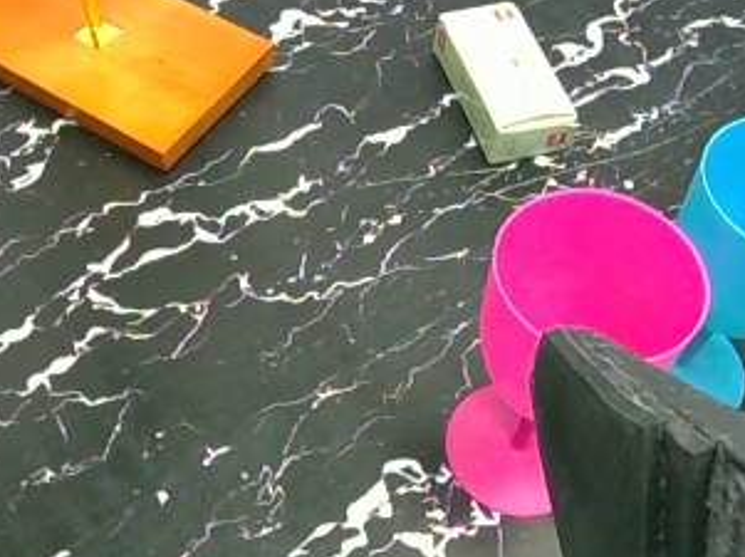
[request] What's the camera's distance to the small box (cm)? Roughly is fine.
[reply] 63
[request] Before I do anything, I need to know how wide the small box is. (in cm) Roughly is fine.
[reply] 6
